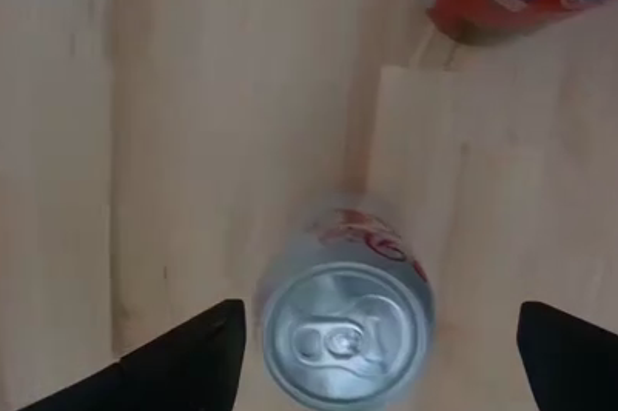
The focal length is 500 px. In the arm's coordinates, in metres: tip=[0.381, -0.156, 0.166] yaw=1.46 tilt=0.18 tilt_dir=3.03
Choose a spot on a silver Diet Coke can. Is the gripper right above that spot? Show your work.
Silver Diet Coke can: pixel (349, 324)
Spot straight below the gripper: (374, 276)
Offset right in the image ≈ -0.008 m
Offset up in the image ≈ -0.016 m
Image right, in the arm's axes = (cos(yaw), sin(yaw)) = (cos(1.46), sin(1.46)) = (0.111, 0.994)
Image up, in the arm's axes = (-sin(yaw), cos(yaw)) = (-0.994, 0.111)
Move = offset right × image right + offset up × image up = -0.008 × (0.111, 0.994) + (-0.016) × (-0.994, 0.111) = (0.015, -0.010) m
Target = tip + move = (0.381, -0.156) + (0.015, -0.010) = (0.396, -0.166) m
Distance to move = √(0.015² + (-0.010)²) = 0.018 m
Lined up (within 0.02 m)? 0.018 < 0.02, so yes
